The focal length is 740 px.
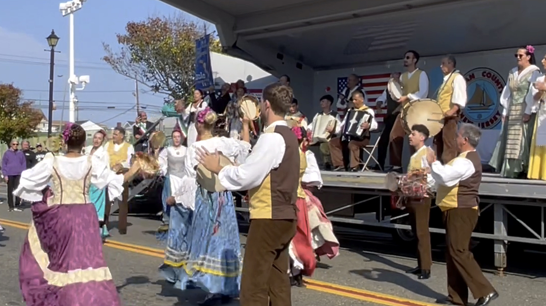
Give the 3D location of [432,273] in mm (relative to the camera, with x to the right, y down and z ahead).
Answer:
(1881, 1424, 8771)

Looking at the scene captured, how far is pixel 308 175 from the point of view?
313 inches

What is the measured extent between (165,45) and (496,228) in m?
25.0

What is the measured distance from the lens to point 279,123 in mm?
4659

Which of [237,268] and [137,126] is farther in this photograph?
[137,126]

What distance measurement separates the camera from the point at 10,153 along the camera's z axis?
1800 centimetres

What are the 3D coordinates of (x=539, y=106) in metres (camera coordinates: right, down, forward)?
(3.21, -0.56, 8.93)

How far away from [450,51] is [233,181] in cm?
964

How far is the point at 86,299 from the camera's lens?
5.66 metres

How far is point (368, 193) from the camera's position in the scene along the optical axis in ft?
33.6

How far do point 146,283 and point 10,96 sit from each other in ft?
106

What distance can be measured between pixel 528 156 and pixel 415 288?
2.62 metres

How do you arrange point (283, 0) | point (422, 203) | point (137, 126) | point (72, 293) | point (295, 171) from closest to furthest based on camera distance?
point (295, 171)
point (72, 293)
point (422, 203)
point (283, 0)
point (137, 126)

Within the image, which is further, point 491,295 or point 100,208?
point 100,208

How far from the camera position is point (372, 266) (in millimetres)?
9308

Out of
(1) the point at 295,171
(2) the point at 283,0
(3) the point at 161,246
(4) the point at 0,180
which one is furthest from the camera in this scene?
(4) the point at 0,180

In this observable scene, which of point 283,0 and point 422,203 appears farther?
point 283,0

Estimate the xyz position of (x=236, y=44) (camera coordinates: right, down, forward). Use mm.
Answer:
(-747, -2202, 15016)

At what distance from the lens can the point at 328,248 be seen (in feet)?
27.5

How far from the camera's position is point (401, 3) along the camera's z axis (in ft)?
39.4

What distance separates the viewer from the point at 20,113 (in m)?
37.7

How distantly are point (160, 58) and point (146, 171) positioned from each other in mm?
22788

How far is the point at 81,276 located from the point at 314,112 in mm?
10504
